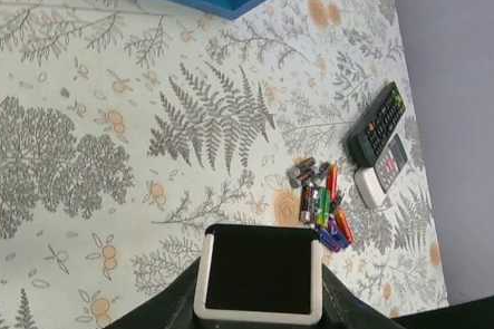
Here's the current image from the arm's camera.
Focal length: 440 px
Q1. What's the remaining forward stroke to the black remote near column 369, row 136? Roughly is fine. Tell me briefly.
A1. 335 millimetres along the approach axis.

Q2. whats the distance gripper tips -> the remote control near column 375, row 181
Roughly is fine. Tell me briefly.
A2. It measures 427 millimetres.

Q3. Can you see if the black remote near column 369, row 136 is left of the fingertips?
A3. No.

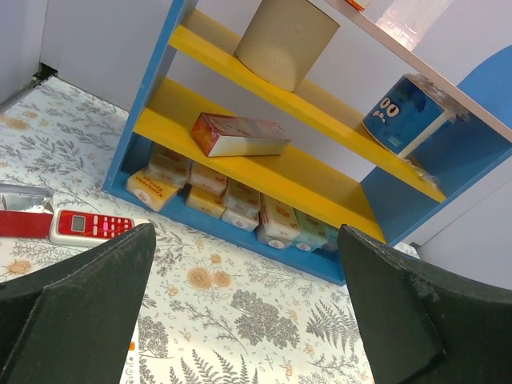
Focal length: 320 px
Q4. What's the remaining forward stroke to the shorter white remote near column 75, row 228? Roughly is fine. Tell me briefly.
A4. 150 millimetres along the approach axis.

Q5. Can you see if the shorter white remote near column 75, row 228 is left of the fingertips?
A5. Yes.

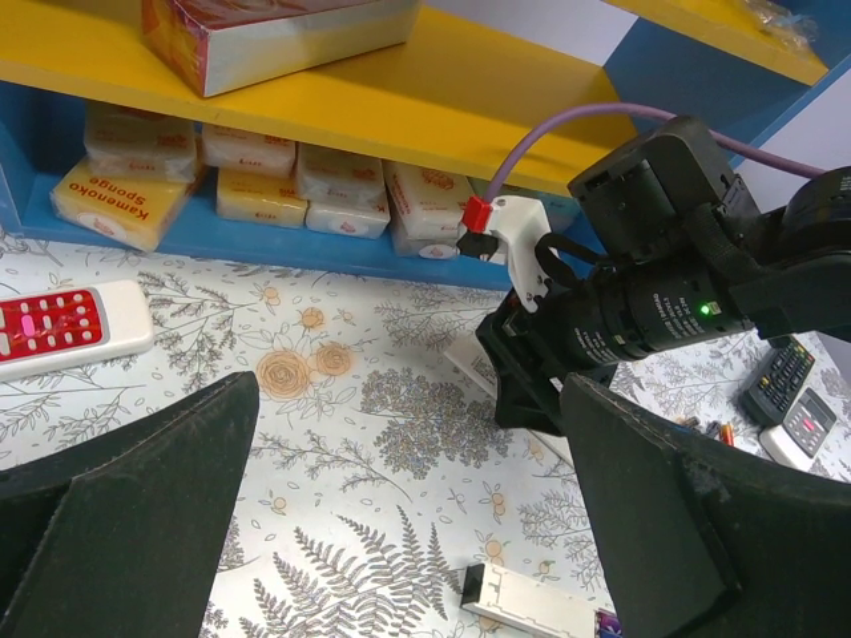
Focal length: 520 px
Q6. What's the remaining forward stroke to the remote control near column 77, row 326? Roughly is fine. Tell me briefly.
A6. 126 millimetres along the approach axis.

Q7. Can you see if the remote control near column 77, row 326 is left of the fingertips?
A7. Yes.

